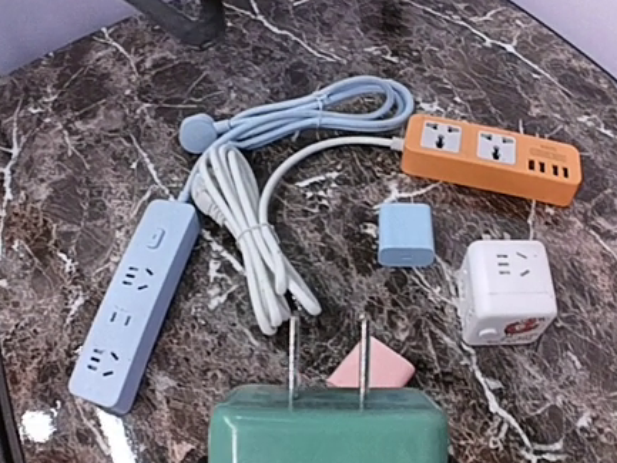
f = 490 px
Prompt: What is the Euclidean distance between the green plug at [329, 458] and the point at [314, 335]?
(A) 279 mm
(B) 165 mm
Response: (A)

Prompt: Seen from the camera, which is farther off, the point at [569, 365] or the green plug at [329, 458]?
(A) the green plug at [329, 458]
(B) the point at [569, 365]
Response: (B)

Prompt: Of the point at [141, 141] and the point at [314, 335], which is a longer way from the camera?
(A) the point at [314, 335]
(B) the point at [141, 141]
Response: (B)

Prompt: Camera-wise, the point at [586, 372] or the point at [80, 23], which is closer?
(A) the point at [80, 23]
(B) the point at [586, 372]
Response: (B)

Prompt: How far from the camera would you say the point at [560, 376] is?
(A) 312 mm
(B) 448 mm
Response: (A)

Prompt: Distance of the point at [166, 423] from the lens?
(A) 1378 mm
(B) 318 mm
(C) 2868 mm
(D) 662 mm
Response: (B)

